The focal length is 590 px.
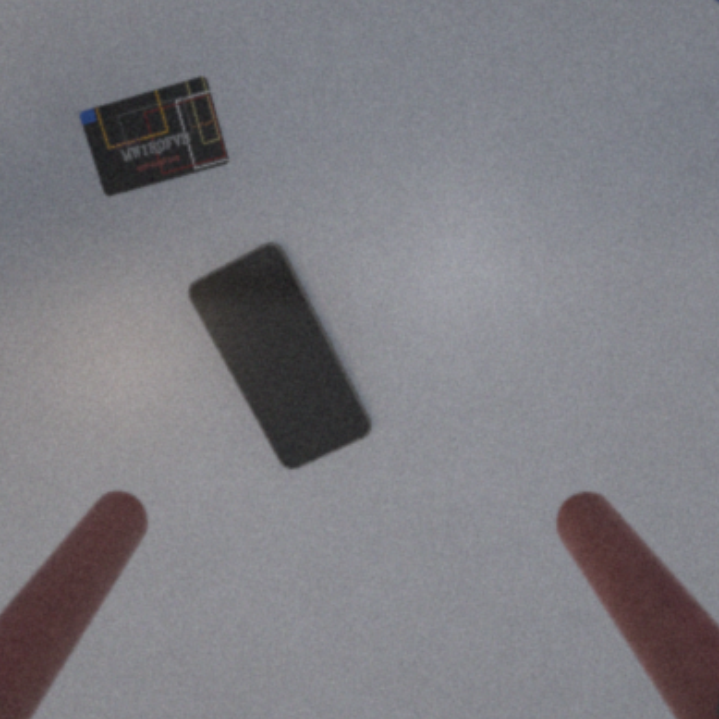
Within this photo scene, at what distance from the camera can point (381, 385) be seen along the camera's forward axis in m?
0.407

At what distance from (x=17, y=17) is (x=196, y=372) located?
24.7 centimetres

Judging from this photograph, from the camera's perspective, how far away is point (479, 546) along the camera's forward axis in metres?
0.432

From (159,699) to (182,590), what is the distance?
0.102 meters

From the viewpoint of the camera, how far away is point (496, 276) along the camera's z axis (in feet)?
1.287

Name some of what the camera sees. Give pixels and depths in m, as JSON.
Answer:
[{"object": "phone", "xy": [280, 355], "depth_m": 0.394}, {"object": "card", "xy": [154, 135], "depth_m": 0.372}]

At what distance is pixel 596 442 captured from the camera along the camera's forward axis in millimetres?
416

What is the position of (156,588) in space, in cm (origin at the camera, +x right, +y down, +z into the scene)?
(-15.6, 17.6, 44.0)

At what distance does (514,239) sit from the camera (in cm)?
38.7

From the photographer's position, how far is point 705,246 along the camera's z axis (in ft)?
1.276

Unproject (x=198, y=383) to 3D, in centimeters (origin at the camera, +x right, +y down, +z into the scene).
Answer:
(-11.3, 1.7, 40.7)

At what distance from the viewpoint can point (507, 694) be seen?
458 millimetres

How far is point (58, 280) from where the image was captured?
392mm
